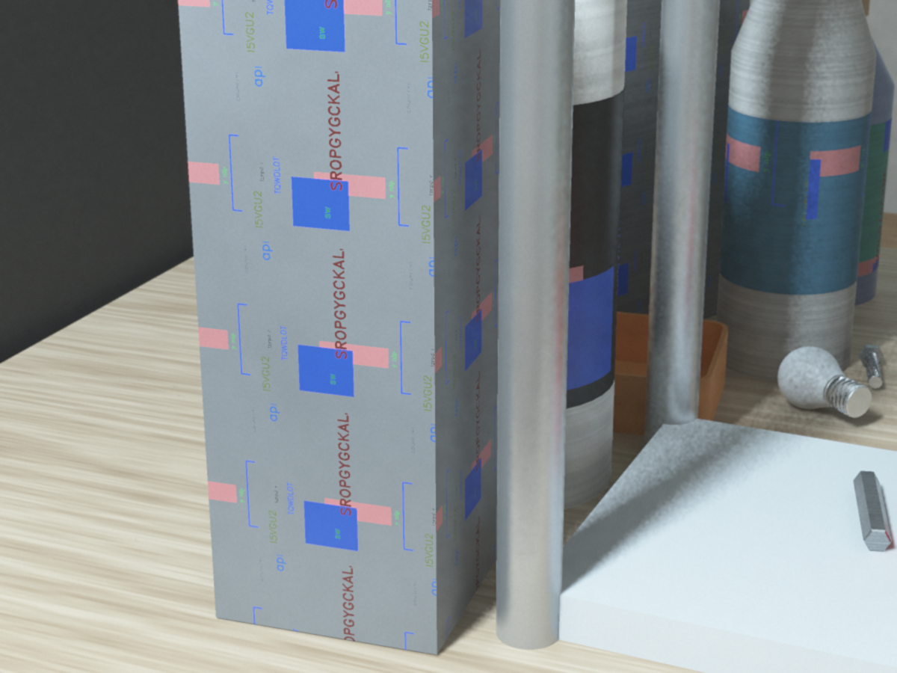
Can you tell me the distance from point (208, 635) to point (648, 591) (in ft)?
0.46

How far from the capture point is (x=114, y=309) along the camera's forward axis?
2.661ft

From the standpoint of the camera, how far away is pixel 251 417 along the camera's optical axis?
502mm

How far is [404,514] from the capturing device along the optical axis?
497mm

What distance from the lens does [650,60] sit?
28.23 inches

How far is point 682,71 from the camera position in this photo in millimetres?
590

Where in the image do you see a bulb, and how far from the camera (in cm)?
[821,383], 67.3 cm

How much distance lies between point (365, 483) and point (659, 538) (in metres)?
0.11

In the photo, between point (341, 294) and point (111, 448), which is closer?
point (341, 294)

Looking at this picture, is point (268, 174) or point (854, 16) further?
point (854, 16)

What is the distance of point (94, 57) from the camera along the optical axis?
0.80 metres

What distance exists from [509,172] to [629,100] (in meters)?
0.26

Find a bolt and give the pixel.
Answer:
(872,364)

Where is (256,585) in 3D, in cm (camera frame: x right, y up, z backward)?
(-6.1, -7.8, -52.3)

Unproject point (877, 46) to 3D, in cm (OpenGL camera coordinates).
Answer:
(90.5, 61.1, -348.9)

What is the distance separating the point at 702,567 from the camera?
53.0cm

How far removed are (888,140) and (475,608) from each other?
1.229 feet

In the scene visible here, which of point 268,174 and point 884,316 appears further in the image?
point 884,316

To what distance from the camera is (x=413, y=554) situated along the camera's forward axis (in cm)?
50.0
